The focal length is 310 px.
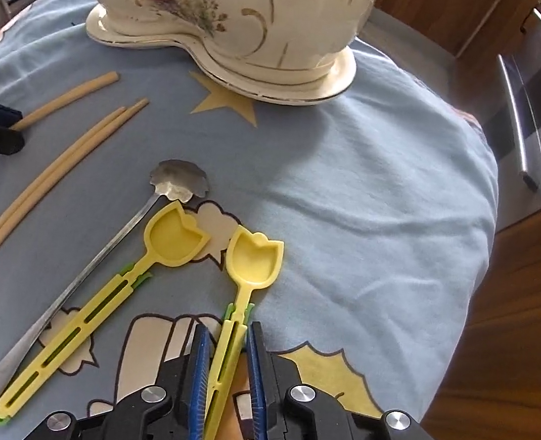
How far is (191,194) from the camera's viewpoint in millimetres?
139

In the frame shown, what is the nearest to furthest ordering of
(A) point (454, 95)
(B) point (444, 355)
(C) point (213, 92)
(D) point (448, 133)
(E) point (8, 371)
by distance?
(E) point (8, 371) < (B) point (444, 355) < (C) point (213, 92) < (D) point (448, 133) < (A) point (454, 95)

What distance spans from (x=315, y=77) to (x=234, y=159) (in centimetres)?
6.4

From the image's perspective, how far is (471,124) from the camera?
8.98 inches

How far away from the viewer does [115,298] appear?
114mm

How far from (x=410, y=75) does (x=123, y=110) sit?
0.675ft

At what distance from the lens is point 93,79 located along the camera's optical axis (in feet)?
0.524

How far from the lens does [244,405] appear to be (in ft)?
0.368

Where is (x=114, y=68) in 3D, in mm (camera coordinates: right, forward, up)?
(-95, 165, 101)

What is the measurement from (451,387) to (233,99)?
1.621ft

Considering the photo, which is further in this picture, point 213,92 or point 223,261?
point 213,92

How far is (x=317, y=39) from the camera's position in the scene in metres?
0.124

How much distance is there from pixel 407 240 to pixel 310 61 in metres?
0.104

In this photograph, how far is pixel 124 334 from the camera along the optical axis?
0.113 meters

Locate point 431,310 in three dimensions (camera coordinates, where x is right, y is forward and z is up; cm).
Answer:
(8.7, 14.4, -4.4)

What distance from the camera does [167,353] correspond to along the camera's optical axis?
11.4cm

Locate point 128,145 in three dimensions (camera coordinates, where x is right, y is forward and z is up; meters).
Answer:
(-0.072, 0.148, 0.041)

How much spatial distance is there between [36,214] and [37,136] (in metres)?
0.053

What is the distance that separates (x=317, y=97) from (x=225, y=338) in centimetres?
12.6

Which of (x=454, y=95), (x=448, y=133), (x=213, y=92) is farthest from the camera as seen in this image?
(x=454, y=95)

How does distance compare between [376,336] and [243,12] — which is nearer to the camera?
[243,12]

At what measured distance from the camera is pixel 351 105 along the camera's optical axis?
18.8cm
